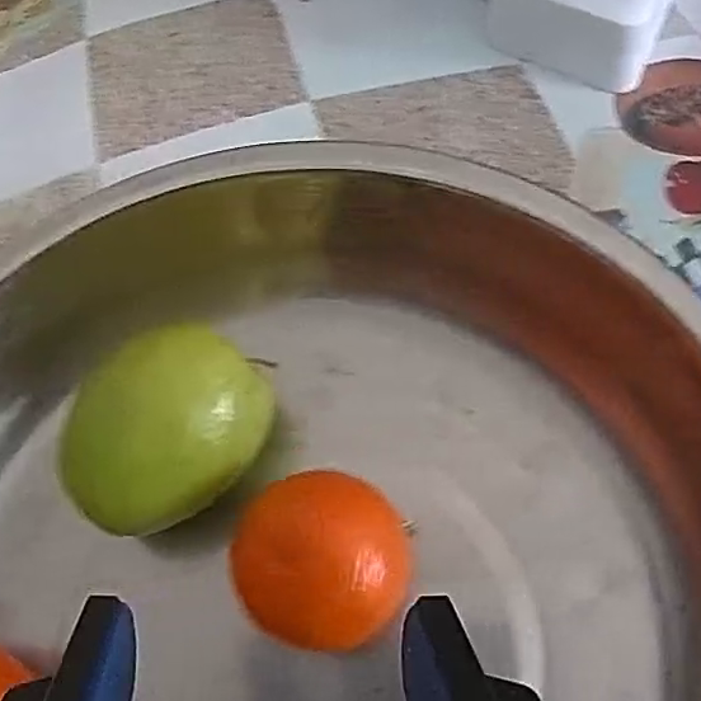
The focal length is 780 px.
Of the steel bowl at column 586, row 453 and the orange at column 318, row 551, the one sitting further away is the steel bowl.
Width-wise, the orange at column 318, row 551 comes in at 3.4 centimetres.
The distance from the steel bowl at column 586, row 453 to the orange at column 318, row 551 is 6.8 centimetres.
